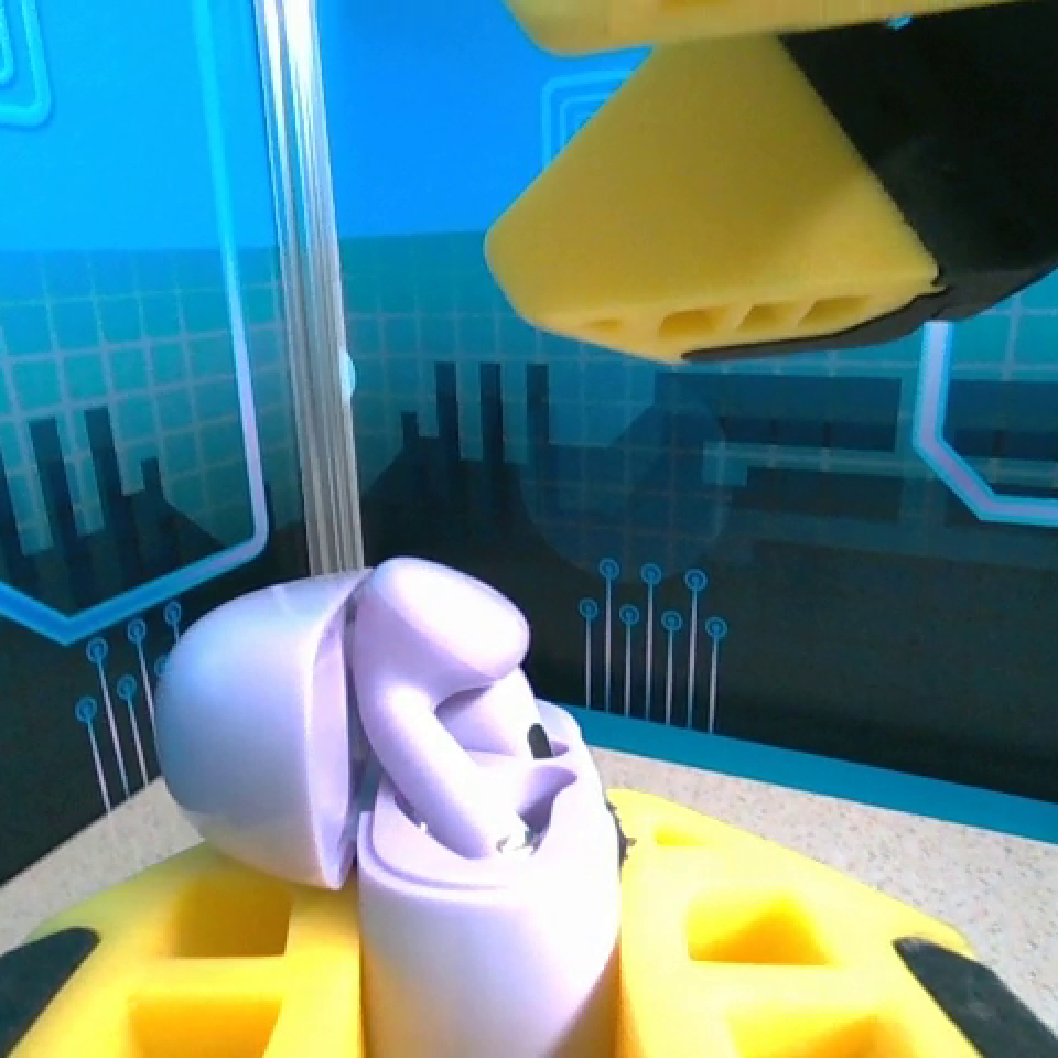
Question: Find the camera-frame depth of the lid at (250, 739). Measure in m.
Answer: approximately 0.060 m

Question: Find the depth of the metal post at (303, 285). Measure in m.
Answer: approximately 0.745 m

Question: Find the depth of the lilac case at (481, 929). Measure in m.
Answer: approximately 0.056 m

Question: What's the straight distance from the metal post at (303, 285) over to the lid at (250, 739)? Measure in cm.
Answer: approximately 73.4 cm

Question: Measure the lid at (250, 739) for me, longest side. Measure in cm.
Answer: approximately 2.2 cm

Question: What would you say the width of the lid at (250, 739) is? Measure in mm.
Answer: approximately 15 mm

